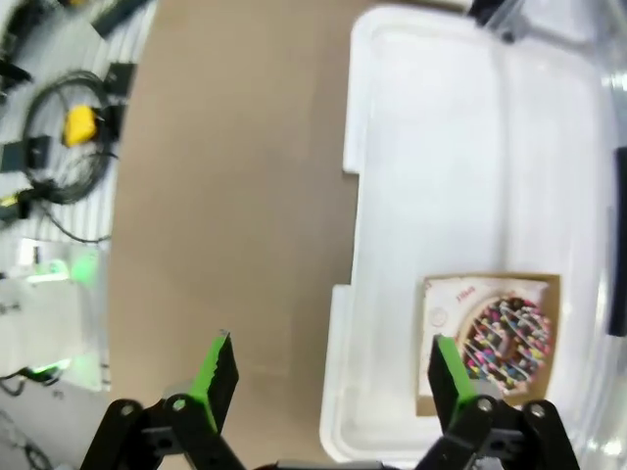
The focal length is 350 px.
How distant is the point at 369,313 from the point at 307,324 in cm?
6.0

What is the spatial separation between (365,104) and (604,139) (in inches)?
11.50

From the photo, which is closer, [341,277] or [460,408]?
[460,408]

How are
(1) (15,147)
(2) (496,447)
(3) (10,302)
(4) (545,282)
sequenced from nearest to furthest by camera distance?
(2) (496,447), (4) (545,282), (3) (10,302), (1) (15,147)

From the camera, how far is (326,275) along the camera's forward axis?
1.077 feet

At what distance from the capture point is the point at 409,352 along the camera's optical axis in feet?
1.043

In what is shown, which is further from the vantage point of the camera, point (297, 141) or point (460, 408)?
point (297, 141)

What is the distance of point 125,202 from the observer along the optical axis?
337 millimetres

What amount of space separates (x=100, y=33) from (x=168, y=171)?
41.2 cm

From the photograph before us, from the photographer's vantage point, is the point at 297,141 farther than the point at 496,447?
Yes

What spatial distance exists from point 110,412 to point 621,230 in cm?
46.2

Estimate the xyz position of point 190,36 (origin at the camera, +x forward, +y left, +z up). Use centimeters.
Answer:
(33.5, 14.0, 23.3)

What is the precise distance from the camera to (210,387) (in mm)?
107

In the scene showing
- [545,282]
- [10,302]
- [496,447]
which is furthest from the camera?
[10,302]

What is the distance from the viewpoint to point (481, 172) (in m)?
0.314

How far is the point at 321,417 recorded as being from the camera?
0.307 m

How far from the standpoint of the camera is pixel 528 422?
0.076 meters

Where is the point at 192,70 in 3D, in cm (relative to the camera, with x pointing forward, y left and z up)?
(33.4, 13.1, 18.6)

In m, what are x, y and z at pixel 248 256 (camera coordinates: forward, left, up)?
(0.331, 0.063, -0.012)

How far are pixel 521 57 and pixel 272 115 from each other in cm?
28.3

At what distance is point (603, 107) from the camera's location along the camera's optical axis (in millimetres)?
297

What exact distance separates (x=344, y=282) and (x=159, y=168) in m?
0.219

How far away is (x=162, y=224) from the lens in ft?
1.099
